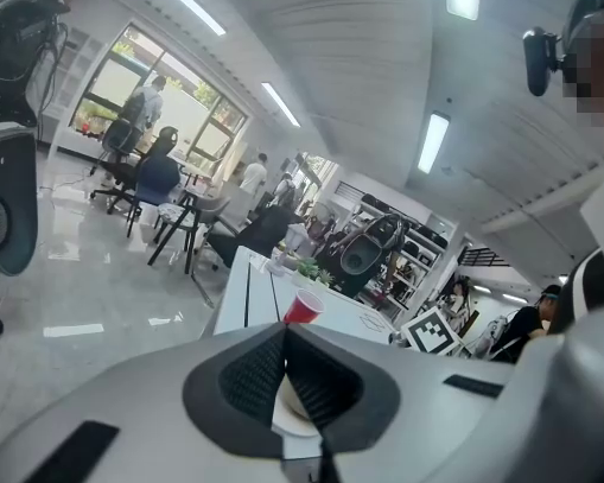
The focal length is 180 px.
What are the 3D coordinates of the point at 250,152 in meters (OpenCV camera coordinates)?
(-1.251, -2.252, 4.101)

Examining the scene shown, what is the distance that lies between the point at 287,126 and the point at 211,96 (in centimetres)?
202.8

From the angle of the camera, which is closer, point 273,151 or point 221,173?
point 221,173

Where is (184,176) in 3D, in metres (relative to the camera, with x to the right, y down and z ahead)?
(-2.237, -1.267, 2.898)

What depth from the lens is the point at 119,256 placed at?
3.311 ft

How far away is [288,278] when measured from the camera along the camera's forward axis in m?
0.63

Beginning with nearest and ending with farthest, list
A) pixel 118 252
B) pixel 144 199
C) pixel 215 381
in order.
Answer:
pixel 215 381
pixel 118 252
pixel 144 199

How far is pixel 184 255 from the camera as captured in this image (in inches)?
63.59

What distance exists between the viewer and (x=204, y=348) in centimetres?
6.7

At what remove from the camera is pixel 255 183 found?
3.47m

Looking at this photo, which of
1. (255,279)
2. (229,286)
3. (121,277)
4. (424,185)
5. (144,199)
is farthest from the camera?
(424,185)

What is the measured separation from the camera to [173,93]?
2.37m

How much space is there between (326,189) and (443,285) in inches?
158.05

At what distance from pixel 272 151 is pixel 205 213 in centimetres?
409.8

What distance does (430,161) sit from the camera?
6.645 feet

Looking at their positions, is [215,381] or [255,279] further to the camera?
[255,279]

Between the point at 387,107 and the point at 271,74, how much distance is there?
2041 mm

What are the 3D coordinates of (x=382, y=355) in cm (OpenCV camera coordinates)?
(3.7, 5.0, 7.0)

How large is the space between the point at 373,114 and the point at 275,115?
277.8 cm

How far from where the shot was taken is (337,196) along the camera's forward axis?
415.4cm

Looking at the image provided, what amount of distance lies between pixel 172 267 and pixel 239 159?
3456mm

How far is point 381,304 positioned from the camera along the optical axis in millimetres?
2288

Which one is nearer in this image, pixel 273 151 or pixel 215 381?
pixel 215 381
